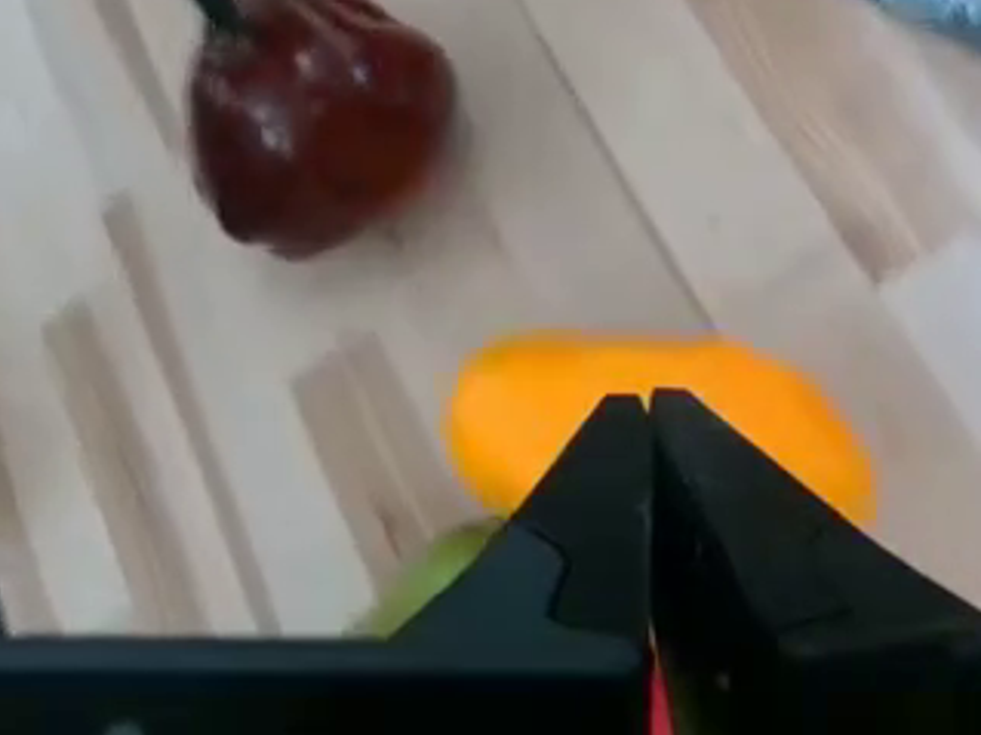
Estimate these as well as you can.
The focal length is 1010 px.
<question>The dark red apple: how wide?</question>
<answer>2.8 inches.</answer>
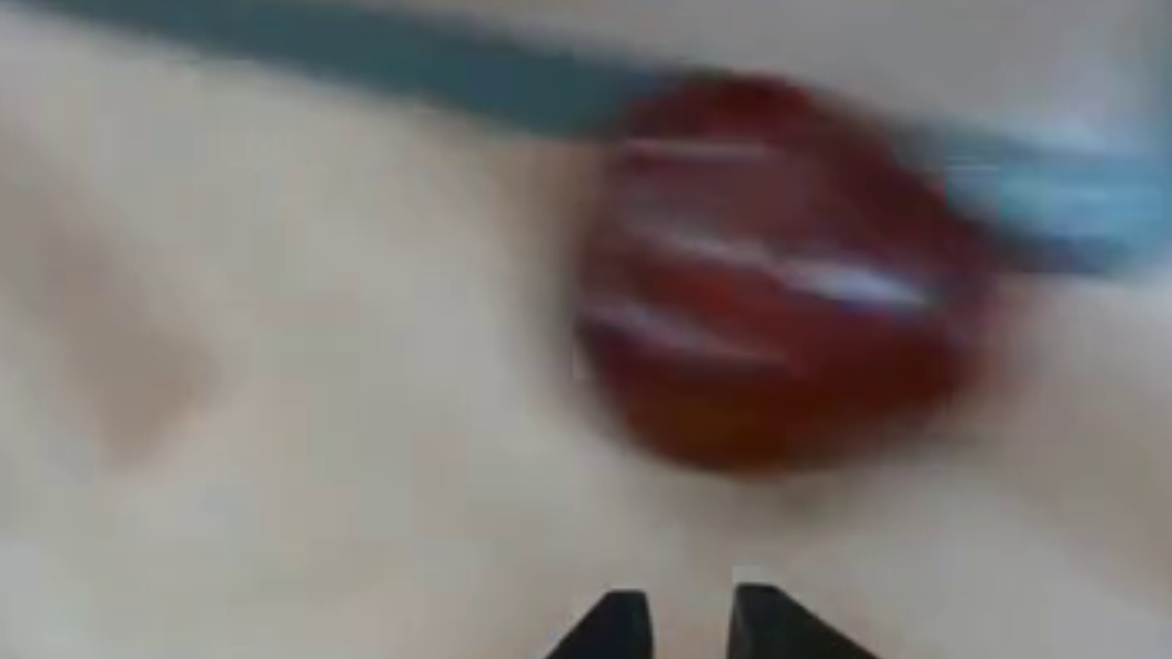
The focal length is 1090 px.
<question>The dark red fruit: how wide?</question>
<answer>2.9 inches.</answer>
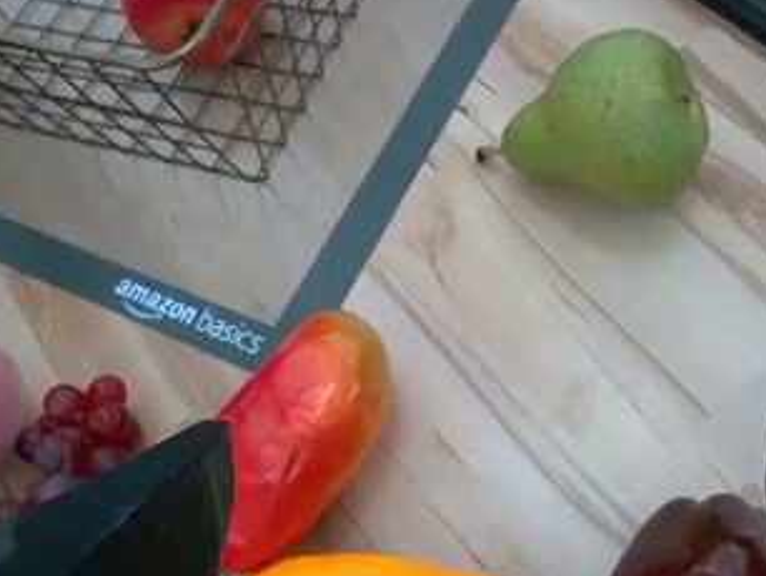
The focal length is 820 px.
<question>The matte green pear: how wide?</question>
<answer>3.0 inches.</answer>
